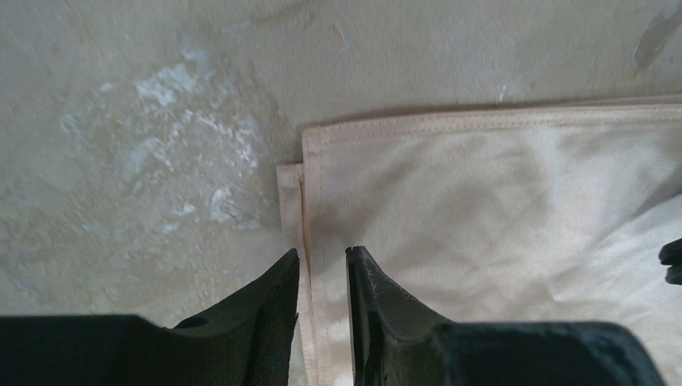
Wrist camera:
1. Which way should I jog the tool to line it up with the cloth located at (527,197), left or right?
Right.
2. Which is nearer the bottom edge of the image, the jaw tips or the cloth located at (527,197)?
The jaw tips.
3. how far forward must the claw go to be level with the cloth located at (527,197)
Approx. 30 mm.
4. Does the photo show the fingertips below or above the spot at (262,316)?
Above.
